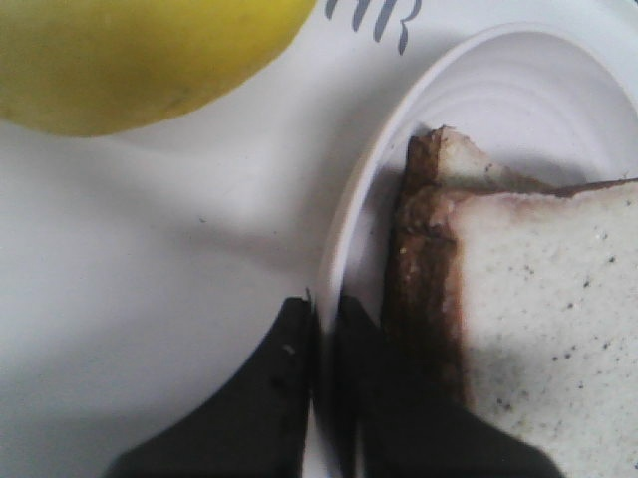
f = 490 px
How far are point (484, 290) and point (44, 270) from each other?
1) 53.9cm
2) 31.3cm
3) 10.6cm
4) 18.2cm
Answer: 3)
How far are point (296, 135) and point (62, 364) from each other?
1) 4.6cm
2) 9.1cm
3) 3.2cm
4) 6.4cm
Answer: 2)
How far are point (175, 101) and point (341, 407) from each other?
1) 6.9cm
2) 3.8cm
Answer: 1)
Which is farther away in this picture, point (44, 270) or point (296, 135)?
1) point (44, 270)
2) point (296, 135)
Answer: 2)
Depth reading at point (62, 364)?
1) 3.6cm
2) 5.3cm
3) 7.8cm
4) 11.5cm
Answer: 4)
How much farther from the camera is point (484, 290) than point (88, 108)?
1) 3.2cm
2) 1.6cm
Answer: 1)
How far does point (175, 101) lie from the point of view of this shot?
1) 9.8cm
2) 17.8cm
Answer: 1)
